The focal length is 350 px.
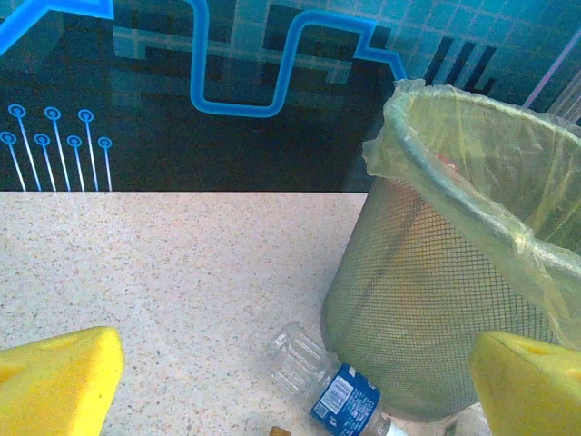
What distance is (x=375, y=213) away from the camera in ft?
1.051

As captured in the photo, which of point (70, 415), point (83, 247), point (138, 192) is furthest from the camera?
point (138, 192)

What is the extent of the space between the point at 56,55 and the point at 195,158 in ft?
0.684

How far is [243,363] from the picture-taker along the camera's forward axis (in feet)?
1.300

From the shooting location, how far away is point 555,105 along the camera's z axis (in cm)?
65.3

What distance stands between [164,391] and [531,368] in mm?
366

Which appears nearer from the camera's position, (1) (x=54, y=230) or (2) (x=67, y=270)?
(2) (x=67, y=270)

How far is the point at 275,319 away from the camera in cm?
44.6

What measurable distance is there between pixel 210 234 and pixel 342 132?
0.882 feet

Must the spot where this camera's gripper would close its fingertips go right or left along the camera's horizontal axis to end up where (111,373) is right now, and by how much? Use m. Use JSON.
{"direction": "left", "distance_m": 0.047}

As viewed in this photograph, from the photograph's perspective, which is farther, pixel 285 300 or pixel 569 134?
pixel 285 300

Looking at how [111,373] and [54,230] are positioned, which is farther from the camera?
[54,230]

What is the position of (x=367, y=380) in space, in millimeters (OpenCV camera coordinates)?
(79, 166, 360)

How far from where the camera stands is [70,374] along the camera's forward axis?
0.074m

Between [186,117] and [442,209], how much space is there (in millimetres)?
380

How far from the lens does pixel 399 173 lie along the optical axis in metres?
0.261

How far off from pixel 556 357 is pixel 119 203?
0.548m

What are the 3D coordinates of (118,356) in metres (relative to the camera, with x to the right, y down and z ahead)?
(-0.046, 0.037, 0.093)

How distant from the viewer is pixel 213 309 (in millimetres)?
436

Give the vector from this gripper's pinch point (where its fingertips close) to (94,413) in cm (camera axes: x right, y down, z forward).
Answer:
(-4.8, 1.2, -1.0)

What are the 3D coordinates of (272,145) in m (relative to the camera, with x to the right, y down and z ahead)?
(-0.028, -0.114, 0.561)

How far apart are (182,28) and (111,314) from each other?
0.342 meters

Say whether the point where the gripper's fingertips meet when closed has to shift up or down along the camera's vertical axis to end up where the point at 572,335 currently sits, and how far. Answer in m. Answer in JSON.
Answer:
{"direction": "down", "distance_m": 0.034}

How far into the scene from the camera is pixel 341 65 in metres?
0.499

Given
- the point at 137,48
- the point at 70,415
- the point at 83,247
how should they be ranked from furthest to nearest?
the point at 83,247 → the point at 137,48 → the point at 70,415

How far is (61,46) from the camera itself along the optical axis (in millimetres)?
392

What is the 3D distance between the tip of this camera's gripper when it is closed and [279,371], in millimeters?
334
